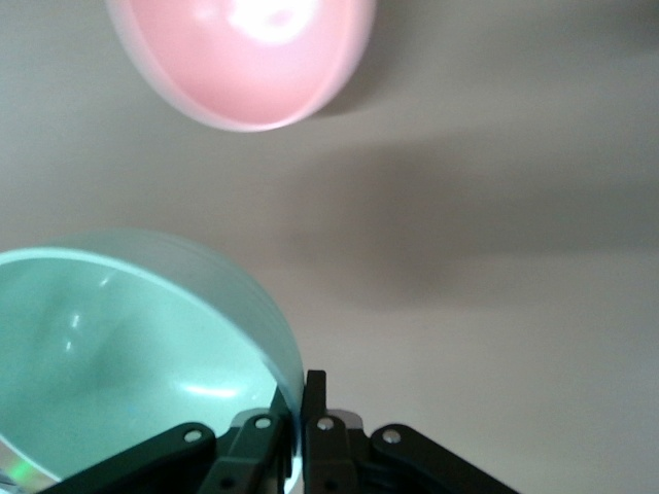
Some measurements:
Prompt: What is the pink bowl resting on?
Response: It is resting on a plain, pale grey surface.

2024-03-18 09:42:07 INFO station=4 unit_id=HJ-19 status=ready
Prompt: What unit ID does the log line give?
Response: The unit ID is HJ-19.

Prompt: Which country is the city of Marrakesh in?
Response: Marrakesh is in Morocco.

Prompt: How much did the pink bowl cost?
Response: I can't tell its price from the photo.

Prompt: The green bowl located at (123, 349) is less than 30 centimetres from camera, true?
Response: Yes

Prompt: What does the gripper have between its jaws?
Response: The gripper has the side of the mint green bowl between its black jaws.

